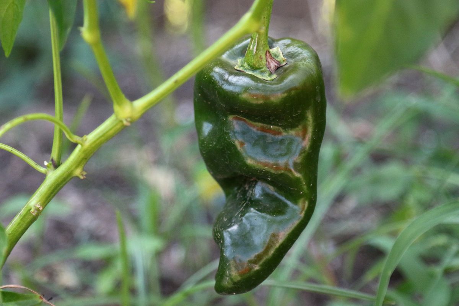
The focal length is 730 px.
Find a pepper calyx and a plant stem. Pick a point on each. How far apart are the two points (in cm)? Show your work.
Pepper calyx: pixel (267, 69), depth ≈ 32.6 cm
Plant stem: pixel (56, 91), depth ≈ 32.7 cm
Difference in the image plane ≈ 9.5 cm
Depth difference = 32.7 − 32.6 = 0.1 cm
Straight-line distance = √(difference in the image plane² + depth difference²) = √(9.5² + 0.1²) = 9.5 cm
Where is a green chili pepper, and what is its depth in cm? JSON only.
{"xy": [260, 158], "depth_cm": 32.9}
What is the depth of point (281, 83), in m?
0.311
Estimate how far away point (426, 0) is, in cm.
28.0
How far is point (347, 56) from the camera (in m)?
0.293
